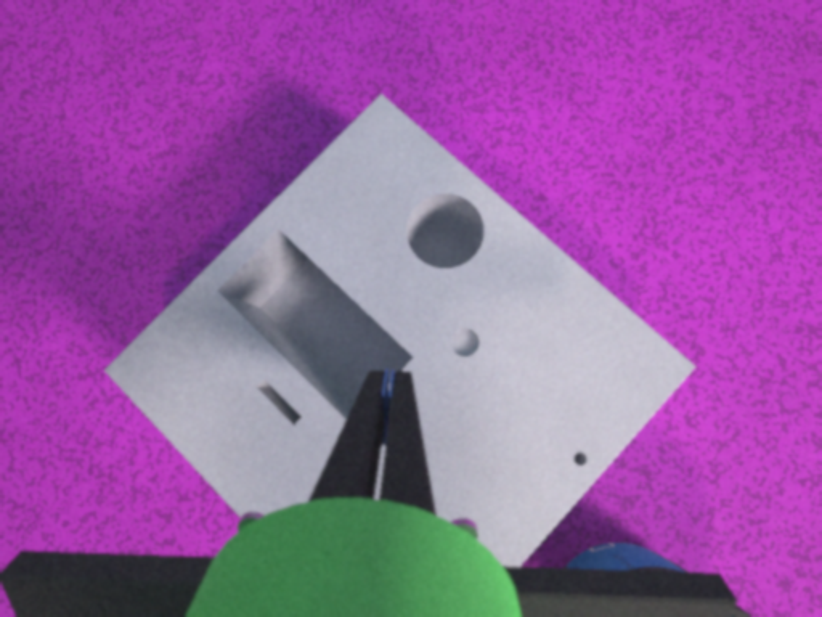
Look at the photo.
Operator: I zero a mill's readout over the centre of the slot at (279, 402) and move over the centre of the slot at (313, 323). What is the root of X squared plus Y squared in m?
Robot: 0.032
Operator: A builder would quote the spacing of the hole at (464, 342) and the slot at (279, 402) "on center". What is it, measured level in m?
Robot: 0.074
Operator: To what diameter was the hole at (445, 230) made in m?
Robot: 0.030
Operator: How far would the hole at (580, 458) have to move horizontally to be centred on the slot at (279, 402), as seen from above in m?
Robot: 0.113
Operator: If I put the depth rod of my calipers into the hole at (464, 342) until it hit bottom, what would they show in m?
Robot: 0.003
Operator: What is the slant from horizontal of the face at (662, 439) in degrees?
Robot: 0
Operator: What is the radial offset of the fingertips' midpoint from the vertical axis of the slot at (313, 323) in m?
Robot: 0.041
